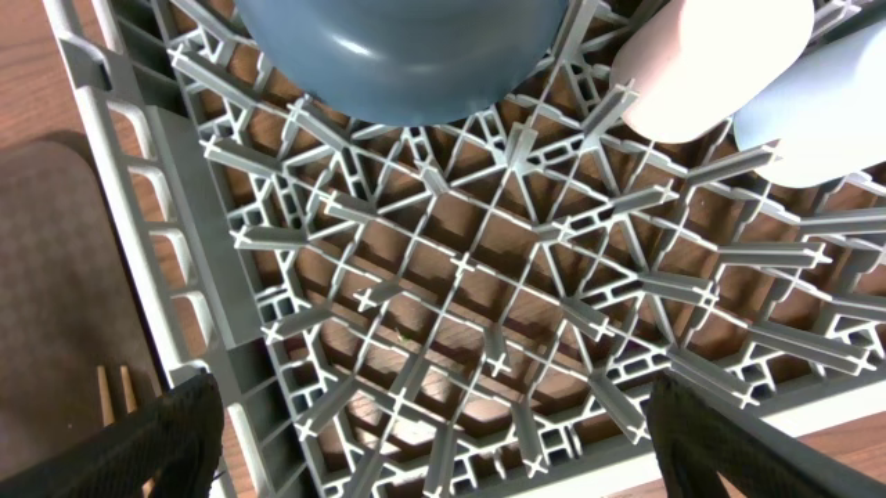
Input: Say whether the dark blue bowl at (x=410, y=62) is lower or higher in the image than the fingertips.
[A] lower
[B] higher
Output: B
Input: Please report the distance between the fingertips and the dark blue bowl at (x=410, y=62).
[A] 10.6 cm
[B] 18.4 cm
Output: B
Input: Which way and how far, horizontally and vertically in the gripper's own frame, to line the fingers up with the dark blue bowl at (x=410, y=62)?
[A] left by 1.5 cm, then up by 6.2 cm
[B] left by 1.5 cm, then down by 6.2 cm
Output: A
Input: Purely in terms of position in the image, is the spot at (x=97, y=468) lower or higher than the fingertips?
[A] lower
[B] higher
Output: A
